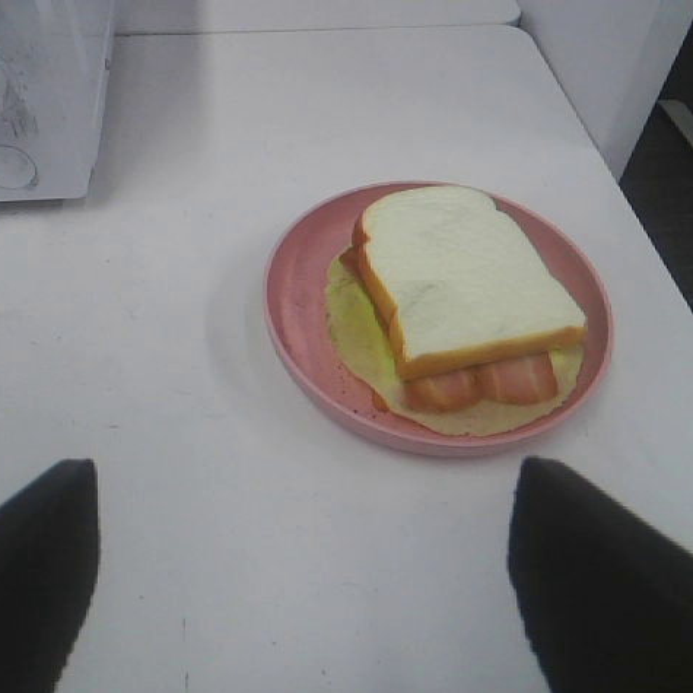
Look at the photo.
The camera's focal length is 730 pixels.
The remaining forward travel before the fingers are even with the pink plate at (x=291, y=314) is 0.324m.
